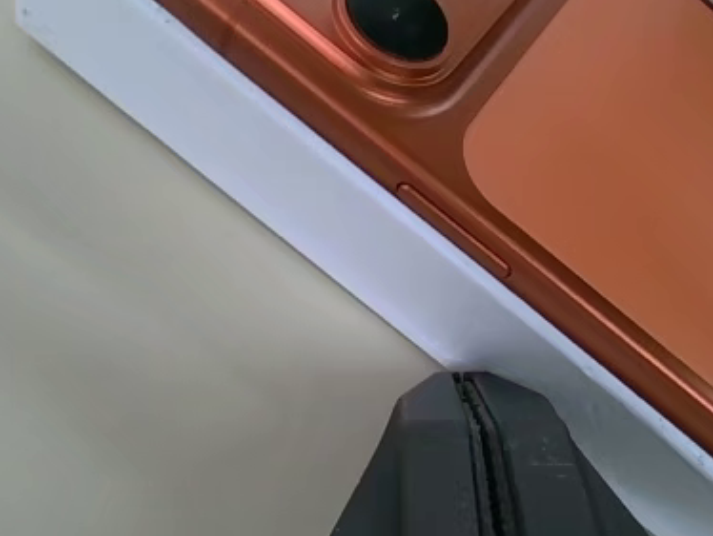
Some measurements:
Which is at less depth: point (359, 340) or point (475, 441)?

point (475, 441)

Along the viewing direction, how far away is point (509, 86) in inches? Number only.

3.9

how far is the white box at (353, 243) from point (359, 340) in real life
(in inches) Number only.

0.6

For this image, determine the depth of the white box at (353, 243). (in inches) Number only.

3.6

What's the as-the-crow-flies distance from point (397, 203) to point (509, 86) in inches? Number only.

1.0

